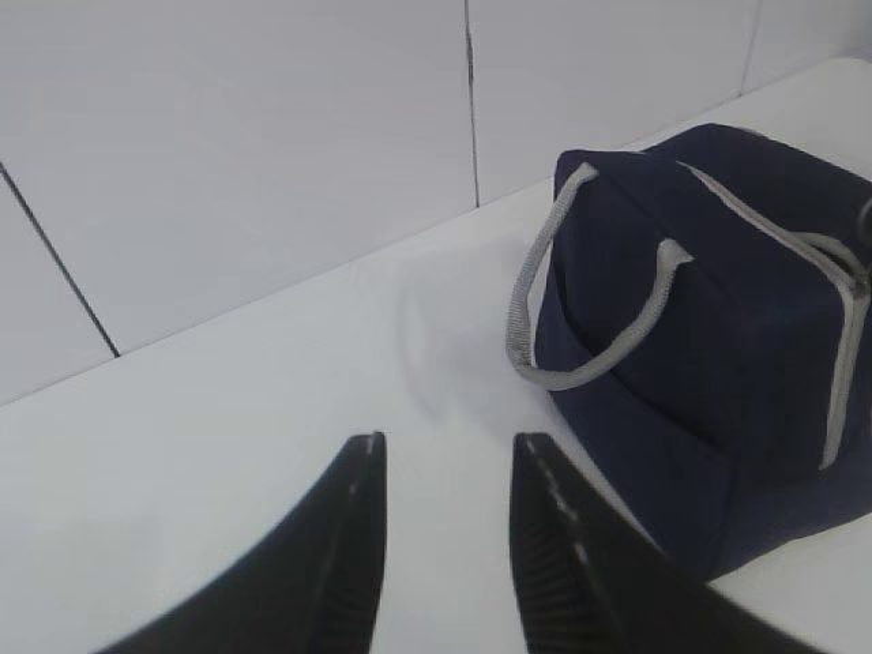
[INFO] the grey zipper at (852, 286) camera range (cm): 30.4
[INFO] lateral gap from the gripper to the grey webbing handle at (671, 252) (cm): 11.5 right
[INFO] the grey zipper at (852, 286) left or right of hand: right
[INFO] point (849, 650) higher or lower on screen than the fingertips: lower
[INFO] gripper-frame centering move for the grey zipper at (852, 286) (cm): 18.3 right, 2.8 down
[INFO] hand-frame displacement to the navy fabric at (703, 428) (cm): 13.3 right, 11.0 down, 19.9 forward
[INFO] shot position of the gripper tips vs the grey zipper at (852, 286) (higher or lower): lower
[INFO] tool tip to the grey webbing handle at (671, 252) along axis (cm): 22.5
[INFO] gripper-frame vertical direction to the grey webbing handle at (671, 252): down
